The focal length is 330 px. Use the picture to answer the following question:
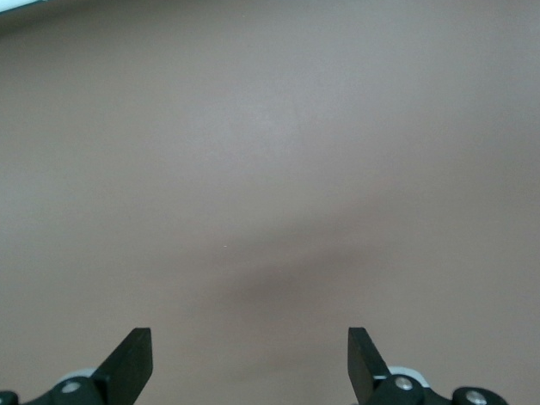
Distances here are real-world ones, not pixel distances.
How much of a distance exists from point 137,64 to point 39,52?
160mm

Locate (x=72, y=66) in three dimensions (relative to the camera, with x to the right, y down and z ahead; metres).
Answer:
(-0.323, -0.223, 0.547)

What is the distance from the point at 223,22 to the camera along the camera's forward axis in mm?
535

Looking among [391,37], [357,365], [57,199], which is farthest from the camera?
[57,199]

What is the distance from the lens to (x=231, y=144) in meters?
0.56

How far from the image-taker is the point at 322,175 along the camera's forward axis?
0.56m

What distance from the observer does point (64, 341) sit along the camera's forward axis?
59.6 cm

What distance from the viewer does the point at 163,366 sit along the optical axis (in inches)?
23.52

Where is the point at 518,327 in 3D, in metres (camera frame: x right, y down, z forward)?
(0.438, 0.220, 0.577)

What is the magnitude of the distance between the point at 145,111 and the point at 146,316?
14.02 inches

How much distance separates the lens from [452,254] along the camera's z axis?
566 millimetres

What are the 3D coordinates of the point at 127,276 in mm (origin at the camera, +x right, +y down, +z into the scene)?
(-250, 130, 581)

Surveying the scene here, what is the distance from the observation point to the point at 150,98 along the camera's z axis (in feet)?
1.80

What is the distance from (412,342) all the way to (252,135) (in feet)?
1.50

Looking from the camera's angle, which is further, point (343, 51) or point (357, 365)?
point (343, 51)

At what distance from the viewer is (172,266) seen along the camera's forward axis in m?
0.58

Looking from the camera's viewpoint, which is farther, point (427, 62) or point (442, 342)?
point (442, 342)

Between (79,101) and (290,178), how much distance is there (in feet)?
1.22

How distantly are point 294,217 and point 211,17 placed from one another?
350mm

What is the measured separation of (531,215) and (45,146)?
83.1 centimetres

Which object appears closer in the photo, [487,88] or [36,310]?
[487,88]

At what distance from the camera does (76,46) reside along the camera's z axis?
21.38 inches

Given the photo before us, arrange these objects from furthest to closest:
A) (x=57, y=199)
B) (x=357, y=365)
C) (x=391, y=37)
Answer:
(x=57, y=199) → (x=391, y=37) → (x=357, y=365)
